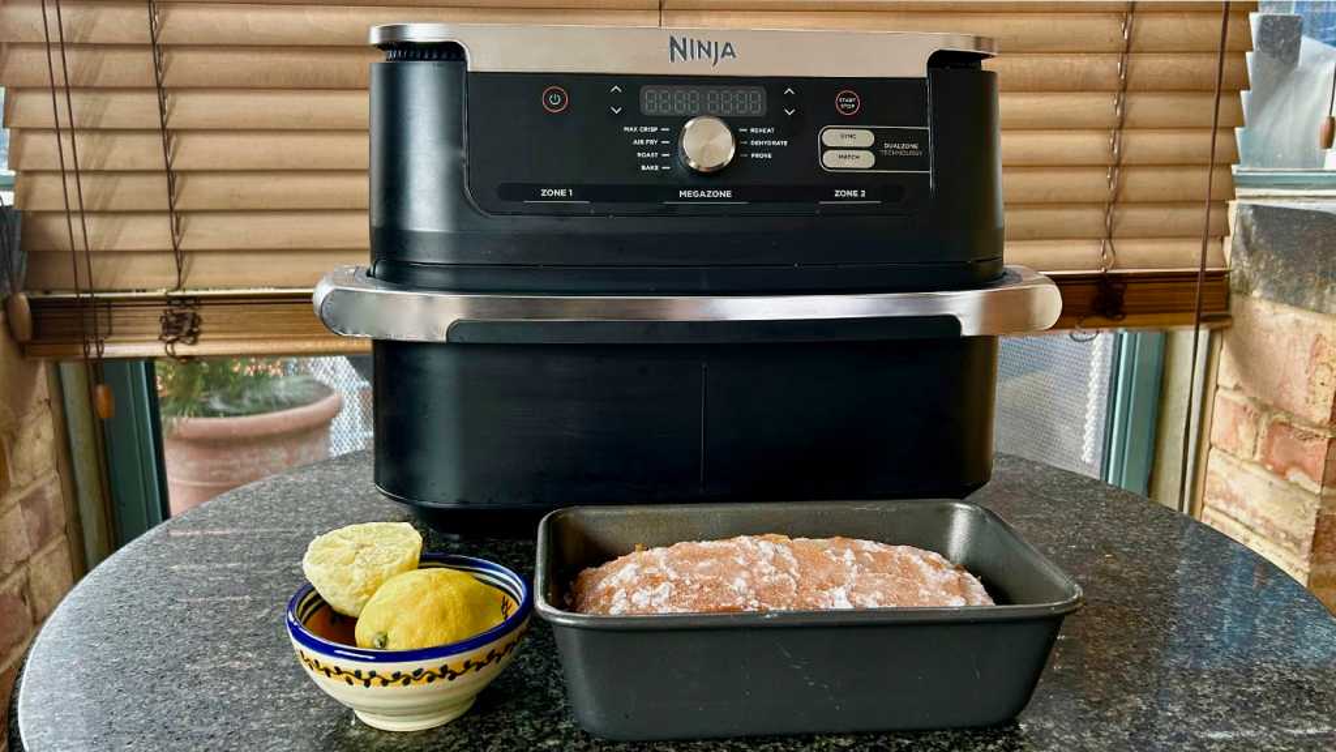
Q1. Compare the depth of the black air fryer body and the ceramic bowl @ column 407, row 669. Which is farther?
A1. black air fryer body

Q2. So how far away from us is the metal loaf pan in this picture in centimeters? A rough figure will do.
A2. 82

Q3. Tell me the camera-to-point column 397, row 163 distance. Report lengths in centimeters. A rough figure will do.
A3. 104

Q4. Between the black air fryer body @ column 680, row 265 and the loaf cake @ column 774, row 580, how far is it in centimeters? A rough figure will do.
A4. 24

